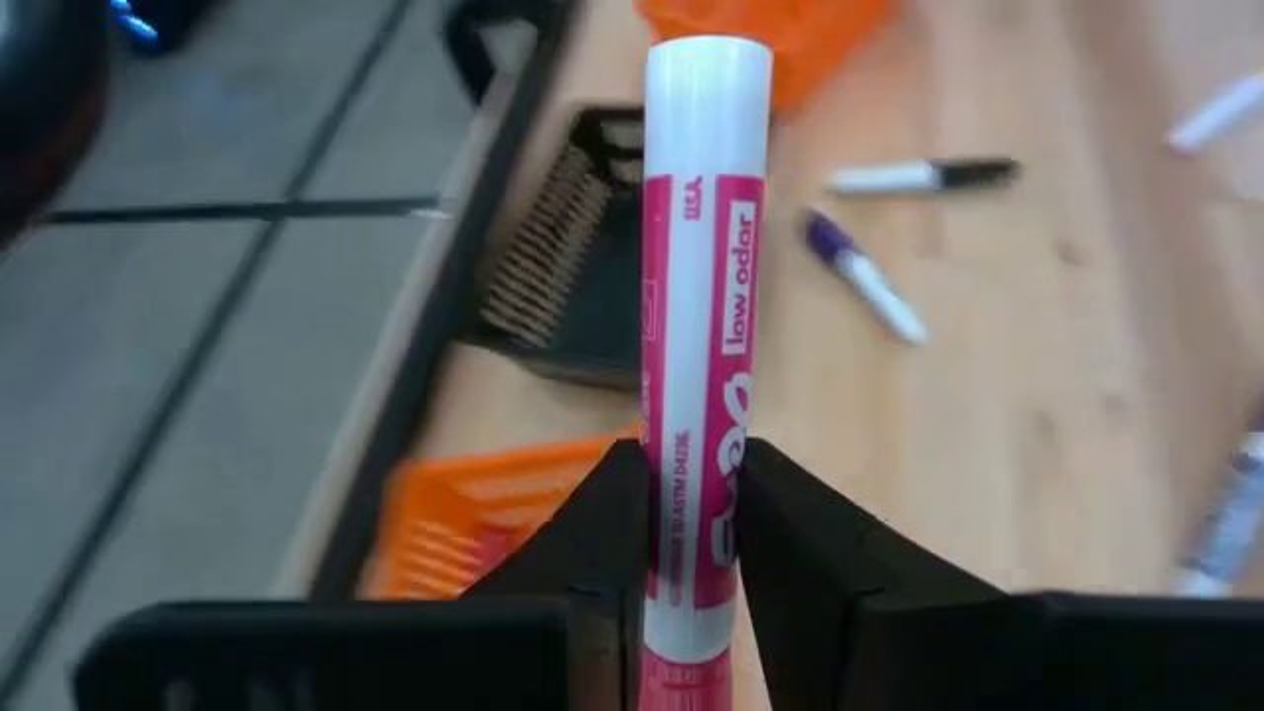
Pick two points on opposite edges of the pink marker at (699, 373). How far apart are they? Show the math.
True size ≈ 1.5 cm
Endpoints: (643, 372), (749, 374)
Apparent size = sqrt((749 - 643)^2 + (374 - 372)^2) = 106 px
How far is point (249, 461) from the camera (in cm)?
148.9
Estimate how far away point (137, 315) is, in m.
1.890
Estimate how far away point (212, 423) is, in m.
1.583
